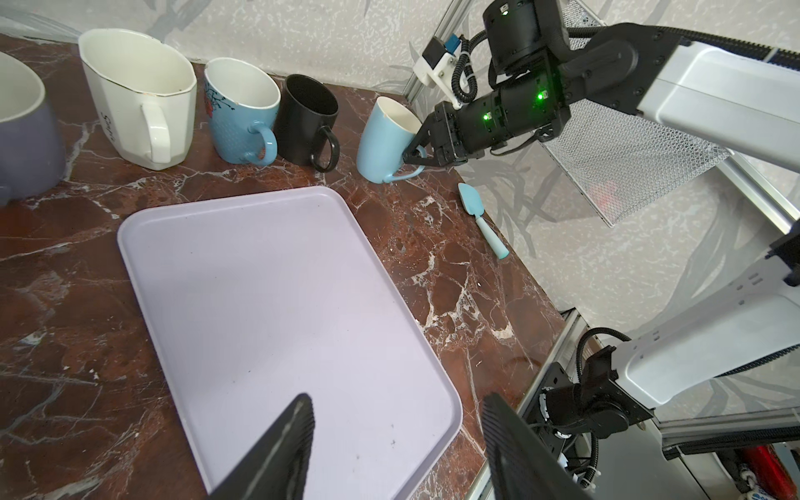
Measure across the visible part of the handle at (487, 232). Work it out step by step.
Physical size ≈ 10.8 cm
Endpoints: (476, 216), (505, 256)
Size in the image = √((505 − 476)² + (256 − 216)²) = 49 px
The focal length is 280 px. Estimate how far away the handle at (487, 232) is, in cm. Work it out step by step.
Depth = focal length × physical size ÷ size in the image = 280 × 10.8 ÷ 49 = 61.7 cm
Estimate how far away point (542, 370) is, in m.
0.52
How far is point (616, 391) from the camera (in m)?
0.36
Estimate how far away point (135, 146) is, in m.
0.29
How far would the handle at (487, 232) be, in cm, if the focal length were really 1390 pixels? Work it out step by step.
Depth = focal length × physical size ÷ size in the image = 1390 × 10.8 ÷ 49 = 306.4 cm
